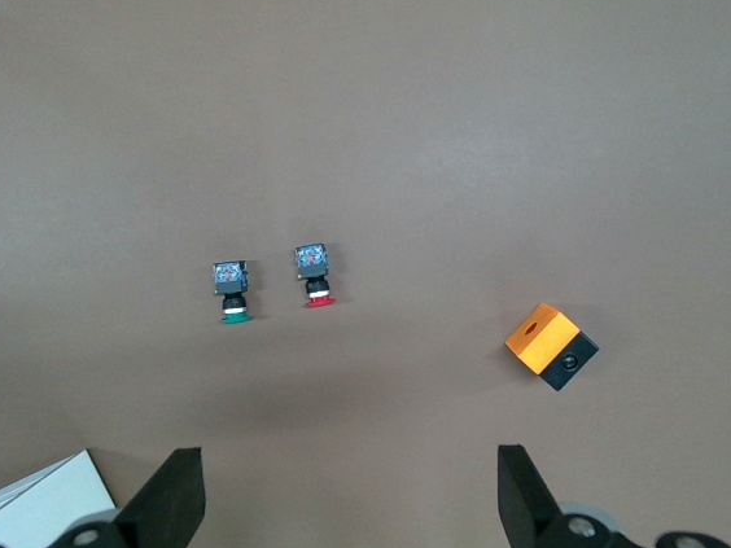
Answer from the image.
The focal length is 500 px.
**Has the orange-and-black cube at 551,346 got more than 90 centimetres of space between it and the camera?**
no

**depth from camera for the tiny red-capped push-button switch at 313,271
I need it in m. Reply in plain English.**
In camera coordinates, the tiny red-capped push-button switch at 313,271 has a depth of 0.629 metres.

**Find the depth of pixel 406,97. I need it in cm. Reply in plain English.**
The range from the camera to pixel 406,97 is 62.8 centimetres.

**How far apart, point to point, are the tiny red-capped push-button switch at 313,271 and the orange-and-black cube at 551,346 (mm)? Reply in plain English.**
distance from the tiny red-capped push-button switch at 313,271 to the orange-and-black cube at 551,346 is roughly 299 millimetres

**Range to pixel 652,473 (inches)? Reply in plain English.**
Pixel 652,473 sits 25.7 inches from the camera.

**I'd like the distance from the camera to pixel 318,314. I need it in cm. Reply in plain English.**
Pixel 318,314 has a depth from the camera of 66.4 centimetres.

